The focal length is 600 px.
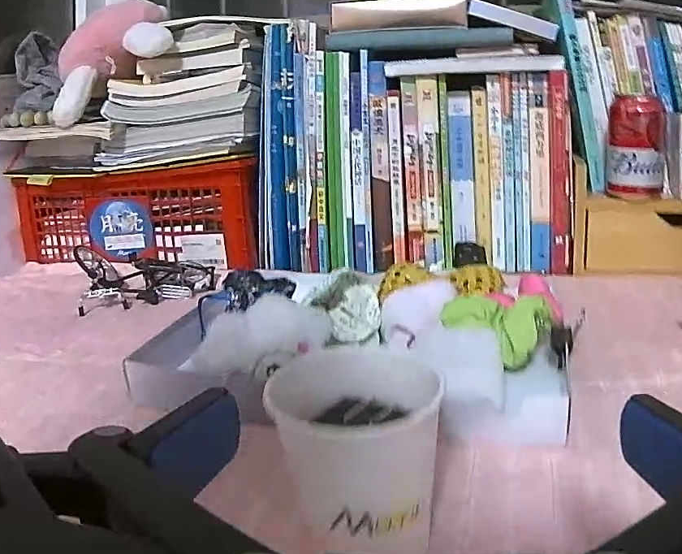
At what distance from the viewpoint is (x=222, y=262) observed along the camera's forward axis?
72.3cm

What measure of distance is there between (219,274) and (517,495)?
1.588 feet

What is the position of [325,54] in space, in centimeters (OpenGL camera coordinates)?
(-2.3, 25.3, -65.9)

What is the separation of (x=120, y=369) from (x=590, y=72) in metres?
0.576

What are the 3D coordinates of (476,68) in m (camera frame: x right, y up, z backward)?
(0.146, 0.231, -0.630)

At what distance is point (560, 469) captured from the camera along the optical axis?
12.31 inches

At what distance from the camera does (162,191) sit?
718 millimetres

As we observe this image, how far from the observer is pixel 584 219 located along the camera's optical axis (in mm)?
623

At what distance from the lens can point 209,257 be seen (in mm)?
726

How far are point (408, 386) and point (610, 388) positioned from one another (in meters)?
0.205

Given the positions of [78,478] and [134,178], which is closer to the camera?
[78,478]

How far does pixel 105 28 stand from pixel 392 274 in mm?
500

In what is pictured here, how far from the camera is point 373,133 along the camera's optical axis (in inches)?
26.93

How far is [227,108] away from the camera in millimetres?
660

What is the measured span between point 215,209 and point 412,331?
350 mm

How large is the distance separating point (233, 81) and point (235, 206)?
0.143 meters

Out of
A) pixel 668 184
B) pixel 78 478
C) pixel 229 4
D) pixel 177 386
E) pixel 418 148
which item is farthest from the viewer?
pixel 229 4

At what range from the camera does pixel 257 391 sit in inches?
14.84

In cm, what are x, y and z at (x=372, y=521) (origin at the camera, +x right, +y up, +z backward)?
(1.0, -10.0, -23.3)

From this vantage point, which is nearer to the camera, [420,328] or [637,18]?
[420,328]

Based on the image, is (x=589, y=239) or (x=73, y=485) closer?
(x=73, y=485)

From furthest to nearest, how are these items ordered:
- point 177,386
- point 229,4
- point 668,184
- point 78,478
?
point 229,4, point 668,184, point 177,386, point 78,478

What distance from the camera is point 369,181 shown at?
0.701m
